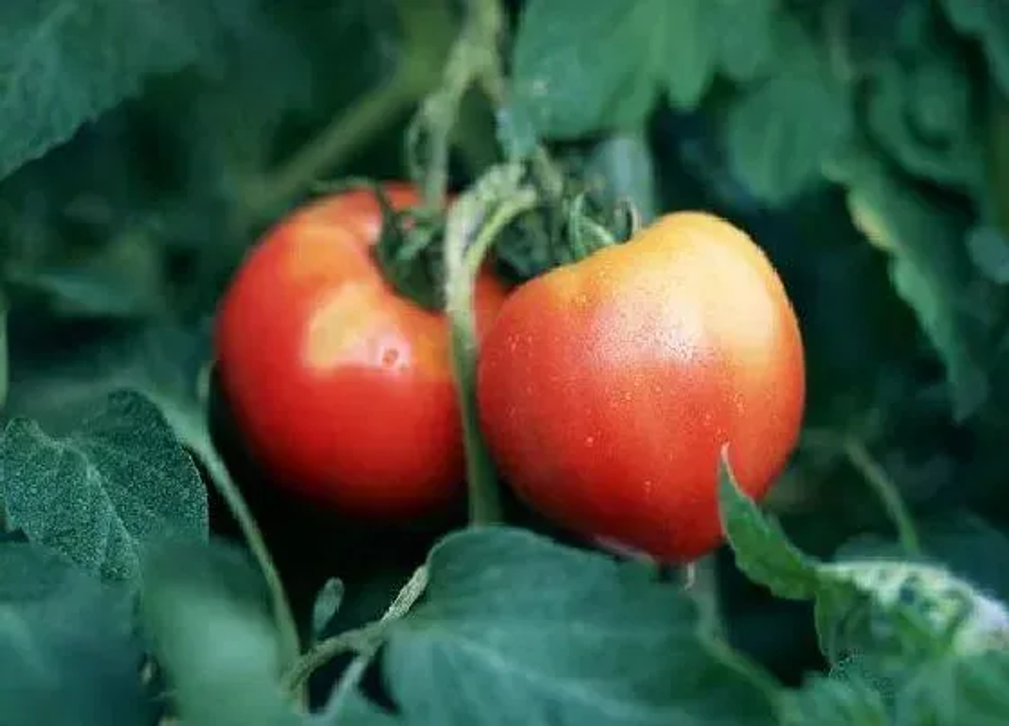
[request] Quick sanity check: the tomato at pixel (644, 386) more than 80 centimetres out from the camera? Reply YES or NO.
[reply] NO
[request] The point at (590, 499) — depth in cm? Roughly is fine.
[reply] 45 centimetres
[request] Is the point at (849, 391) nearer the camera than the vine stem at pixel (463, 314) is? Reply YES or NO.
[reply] NO
